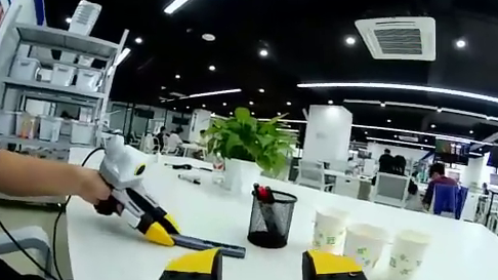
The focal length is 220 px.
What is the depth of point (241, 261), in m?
0.32
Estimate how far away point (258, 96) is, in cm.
505.1
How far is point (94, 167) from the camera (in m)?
0.74
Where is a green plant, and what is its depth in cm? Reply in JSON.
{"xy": [244, 137], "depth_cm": 79.9}
